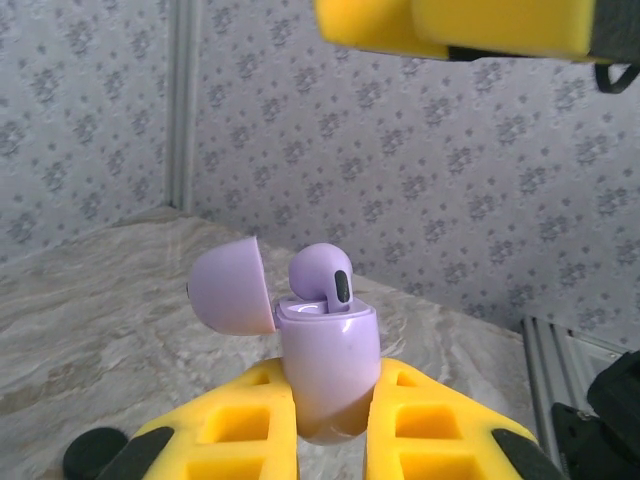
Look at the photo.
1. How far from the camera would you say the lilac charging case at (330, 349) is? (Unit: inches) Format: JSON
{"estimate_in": 2.9}
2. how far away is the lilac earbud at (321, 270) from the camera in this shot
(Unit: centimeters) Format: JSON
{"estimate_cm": 8.2}
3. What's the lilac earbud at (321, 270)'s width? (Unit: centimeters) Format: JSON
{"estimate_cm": 1.4}
